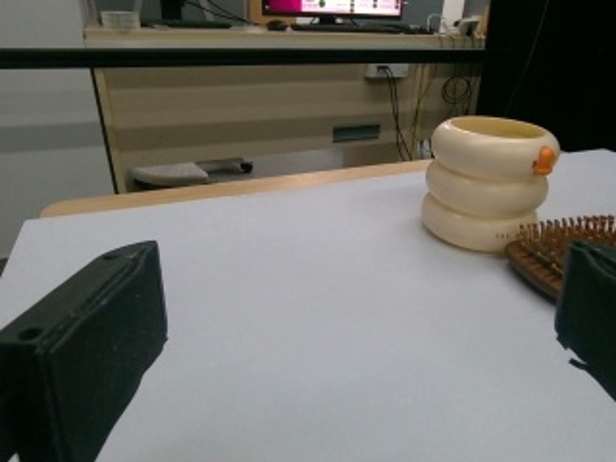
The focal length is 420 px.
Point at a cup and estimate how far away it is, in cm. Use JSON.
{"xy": [486, 181], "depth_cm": 34.9}
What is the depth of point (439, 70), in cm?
166.6
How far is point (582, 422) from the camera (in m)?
0.21
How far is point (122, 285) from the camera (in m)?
0.07
